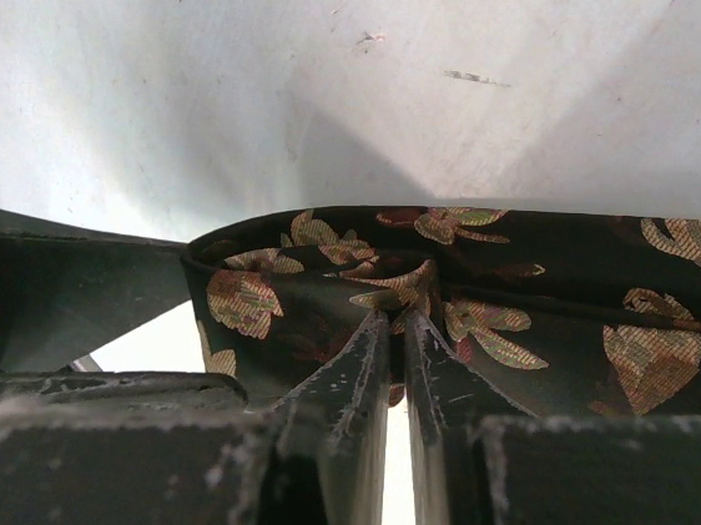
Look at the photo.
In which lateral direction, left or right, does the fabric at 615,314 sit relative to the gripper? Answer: right
